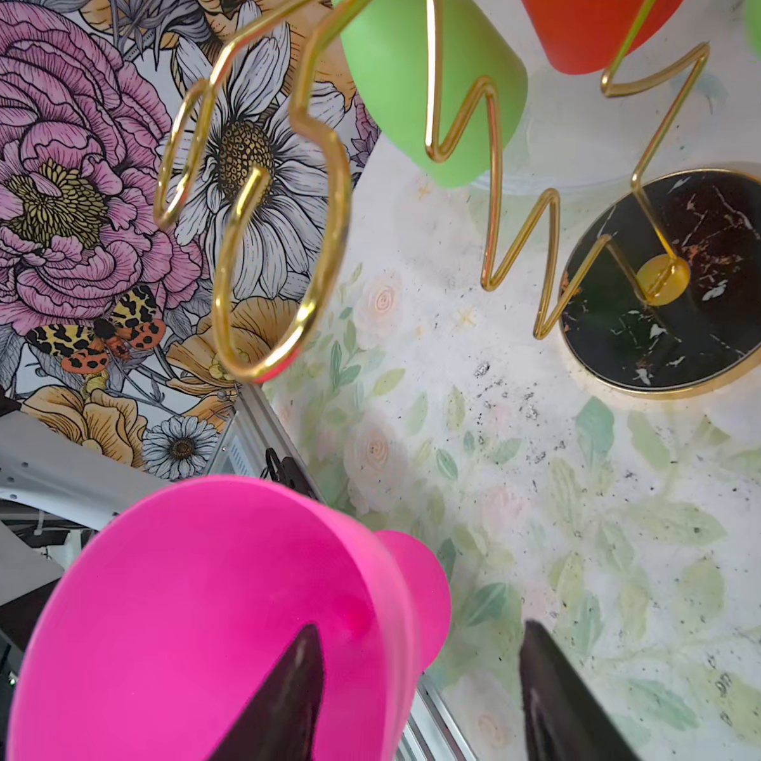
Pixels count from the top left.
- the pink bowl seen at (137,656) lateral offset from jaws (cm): 7.5 to the left
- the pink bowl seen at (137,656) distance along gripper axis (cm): 1.3
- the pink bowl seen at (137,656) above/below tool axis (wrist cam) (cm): 2.2 down
